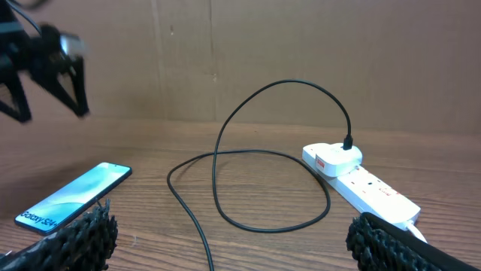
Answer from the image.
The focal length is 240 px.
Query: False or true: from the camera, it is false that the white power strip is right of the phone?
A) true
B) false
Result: B)
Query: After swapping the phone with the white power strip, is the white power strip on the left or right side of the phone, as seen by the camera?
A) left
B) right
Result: A)
